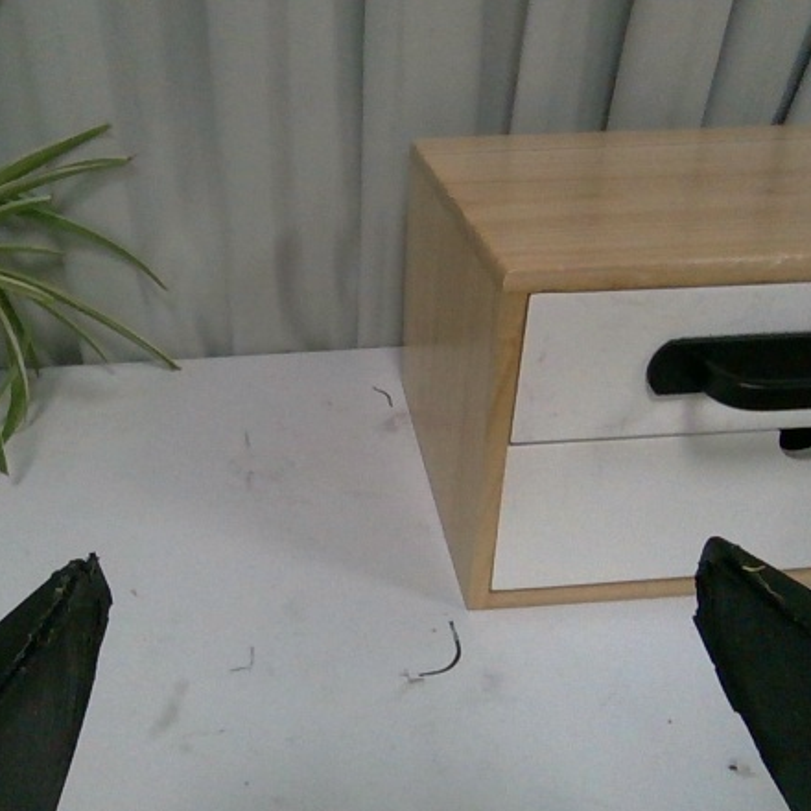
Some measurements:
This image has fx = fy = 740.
To center on the drawer at (579, 360), the arm must translate right.
